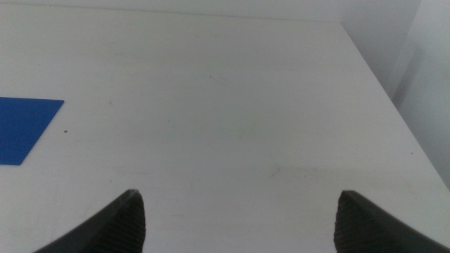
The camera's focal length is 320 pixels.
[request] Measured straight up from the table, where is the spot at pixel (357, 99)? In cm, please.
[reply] Approx. 0.0 cm.
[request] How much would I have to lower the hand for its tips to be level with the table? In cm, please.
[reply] Approx. 12.6 cm.
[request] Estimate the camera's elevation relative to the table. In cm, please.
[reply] Approx. 22.5 cm.
